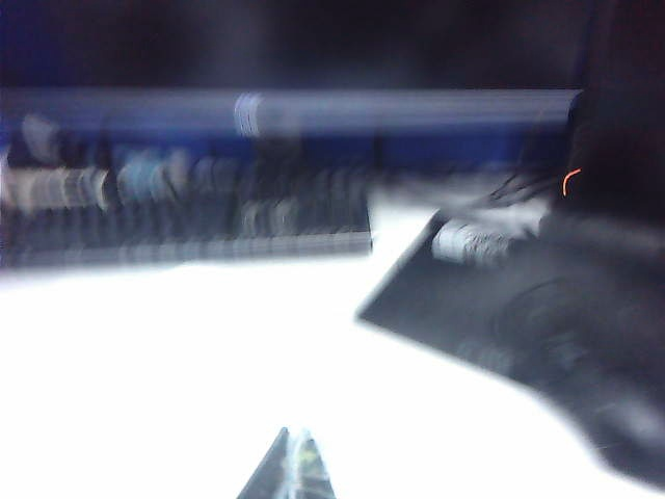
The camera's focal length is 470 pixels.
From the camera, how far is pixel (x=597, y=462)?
28.9 centimeters
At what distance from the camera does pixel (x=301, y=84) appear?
48.7 centimeters
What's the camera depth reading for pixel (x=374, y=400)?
33.3 centimeters
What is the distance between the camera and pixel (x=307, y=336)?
38.8 centimeters
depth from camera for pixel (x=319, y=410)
32.8 centimeters
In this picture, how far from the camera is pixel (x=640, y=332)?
37.1 centimeters
